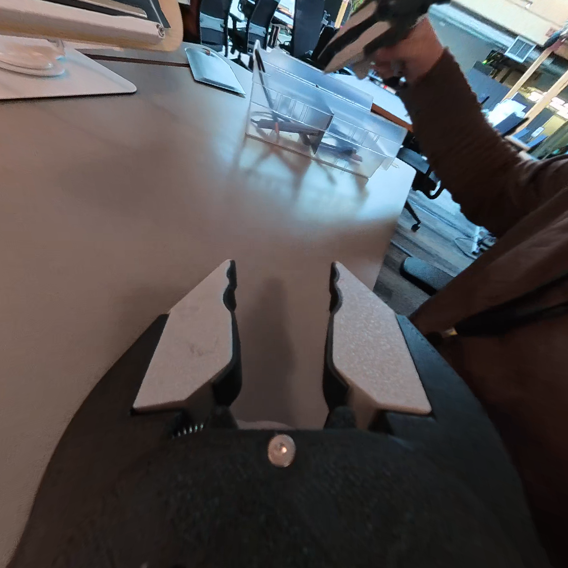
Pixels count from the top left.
Q1. how far is it the surface at (202, 80) to the surface at (246, 258)
A1. 0.515 m

Q2. how far is it the surface at (558, 443) to the surface at (217, 138)
A2. 0.504 m

Q3. how far is it the surface at (359, 196) to the surface at (379, 404)
A3. 0.428 m

Q4. Determine whether the surface at (246, 258) or the surface at (453, 265) is closer to the camera.
A4. The surface at (246, 258)

Q5. Work out how far the surface at (379, 404) is from the camera's viewpoint.
A5. 0.062 m

Q6. Estimate the distance from the camera to the surface at (217, 138).
A6. 0.380 m

